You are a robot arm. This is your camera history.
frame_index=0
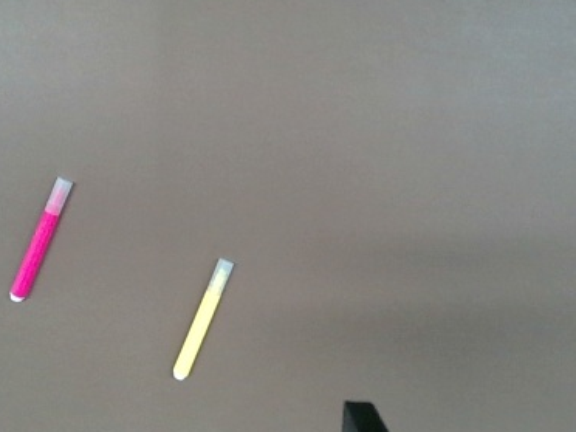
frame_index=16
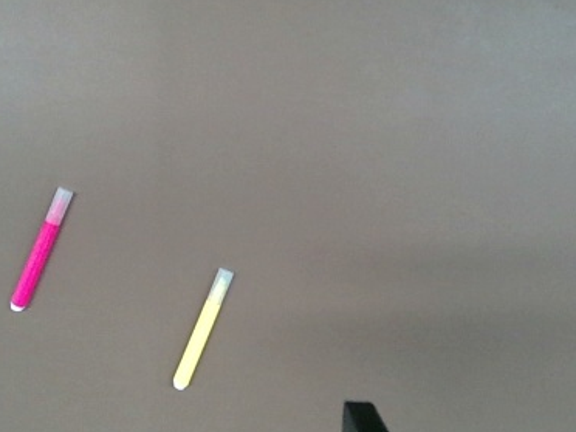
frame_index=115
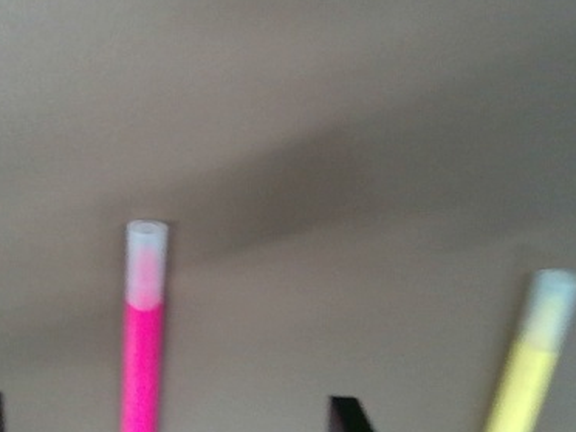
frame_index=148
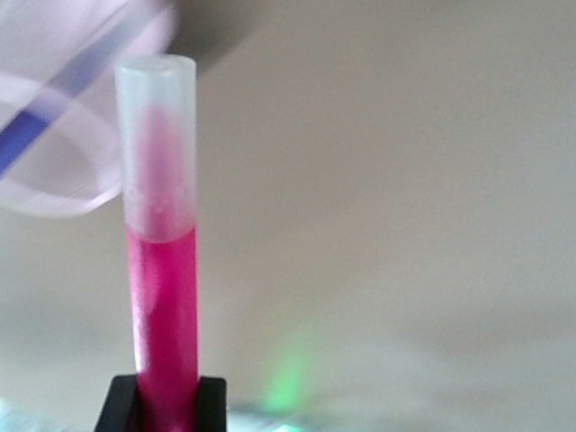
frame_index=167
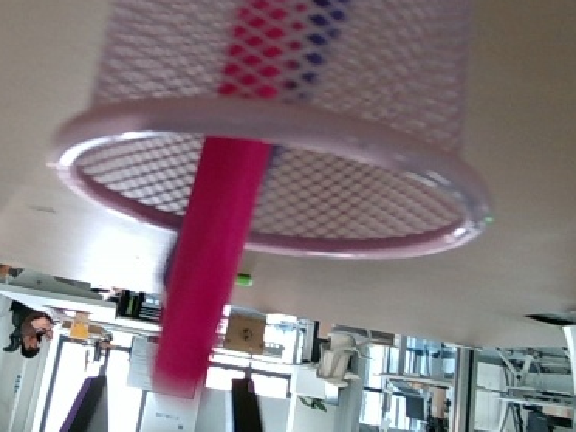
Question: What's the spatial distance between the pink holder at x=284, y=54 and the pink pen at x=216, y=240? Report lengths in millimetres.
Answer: 42 mm

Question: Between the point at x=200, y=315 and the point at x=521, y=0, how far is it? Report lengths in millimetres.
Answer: 147 mm

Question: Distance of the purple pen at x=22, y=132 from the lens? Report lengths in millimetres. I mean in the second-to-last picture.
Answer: 236 mm

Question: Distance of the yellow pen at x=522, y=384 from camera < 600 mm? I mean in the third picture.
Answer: Yes

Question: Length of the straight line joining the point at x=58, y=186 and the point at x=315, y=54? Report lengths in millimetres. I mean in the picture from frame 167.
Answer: 455 mm

